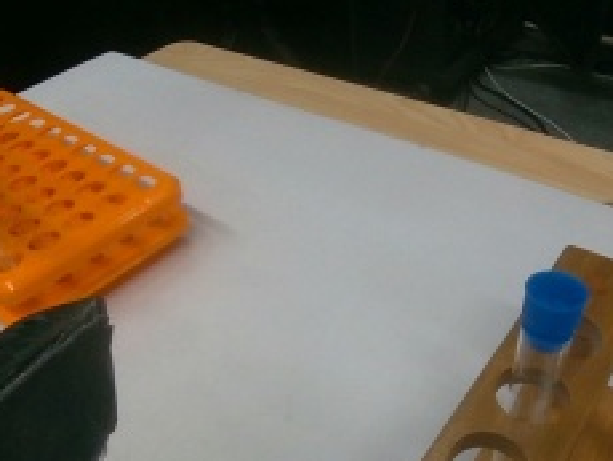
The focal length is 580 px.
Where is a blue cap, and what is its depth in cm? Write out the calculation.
Pixel: (558, 294)
Edge pixels: (549, 351), (559, 271)
Span in pixels = √((559 - 549)² + (351 - 271)²) = 81 px
True span ≈ 2.2 cm
Distance = focal length × true span / span in pixels = 580 × 2.2 / 81 = 15.8 cm
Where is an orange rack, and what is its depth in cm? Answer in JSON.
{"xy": [83, 201], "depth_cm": 34.4}
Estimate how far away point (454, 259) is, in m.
0.352
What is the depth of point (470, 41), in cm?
180.0
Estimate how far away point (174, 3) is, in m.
1.449
